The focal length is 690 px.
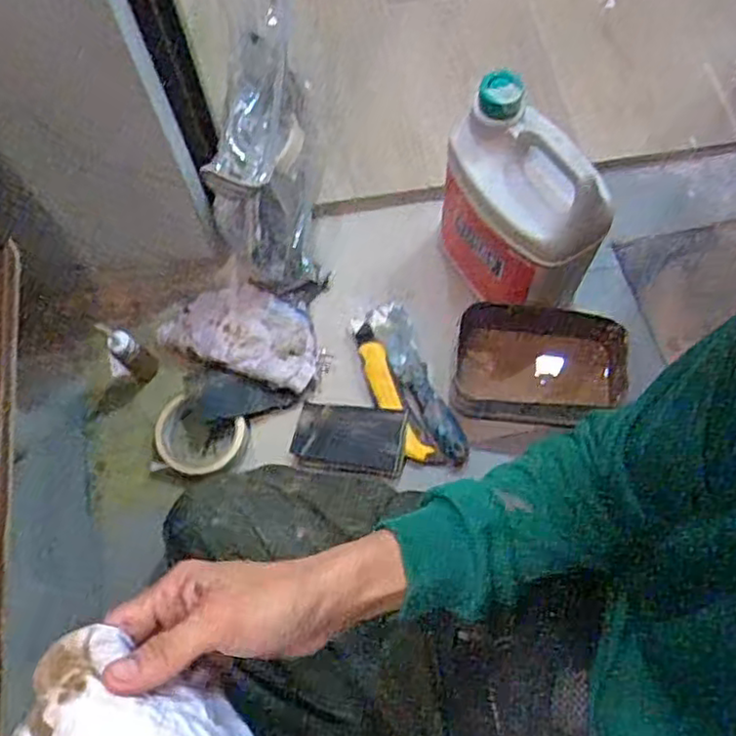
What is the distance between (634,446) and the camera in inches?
17.46

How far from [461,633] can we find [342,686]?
3.56 inches

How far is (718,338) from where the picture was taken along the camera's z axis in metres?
0.41

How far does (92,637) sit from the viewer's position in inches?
14.11

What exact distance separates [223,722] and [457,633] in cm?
17.8

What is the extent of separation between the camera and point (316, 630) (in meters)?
0.38

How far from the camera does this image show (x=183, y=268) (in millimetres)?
803

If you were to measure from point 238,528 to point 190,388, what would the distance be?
0.22 metres

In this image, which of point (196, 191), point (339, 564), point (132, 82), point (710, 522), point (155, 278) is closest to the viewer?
point (339, 564)

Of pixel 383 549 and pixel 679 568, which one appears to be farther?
pixel 679 568

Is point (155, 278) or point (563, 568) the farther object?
point (155, 278)

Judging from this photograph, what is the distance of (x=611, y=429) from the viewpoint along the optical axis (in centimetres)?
44.6

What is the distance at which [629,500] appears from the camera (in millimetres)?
450

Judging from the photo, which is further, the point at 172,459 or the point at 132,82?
the point at 172,459

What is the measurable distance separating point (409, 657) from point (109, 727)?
218 mm

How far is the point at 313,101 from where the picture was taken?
35.90 inches

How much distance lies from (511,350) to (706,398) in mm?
364

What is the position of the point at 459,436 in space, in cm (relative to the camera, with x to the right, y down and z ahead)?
(9.9, 7.4, 74.4)

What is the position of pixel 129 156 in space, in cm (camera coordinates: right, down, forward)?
(-23.1, -20.5, 66.7)

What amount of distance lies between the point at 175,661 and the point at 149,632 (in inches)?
1.47

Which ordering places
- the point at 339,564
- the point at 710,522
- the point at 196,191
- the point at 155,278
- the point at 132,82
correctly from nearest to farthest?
the point at 339,564 → the point at 710,522 → the point at 132,82 → the point at 196,191 → the point at 155,278

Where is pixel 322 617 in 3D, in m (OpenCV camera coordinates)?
(-0.025, 0.138, 0.382)

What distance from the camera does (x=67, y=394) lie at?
78.2cm
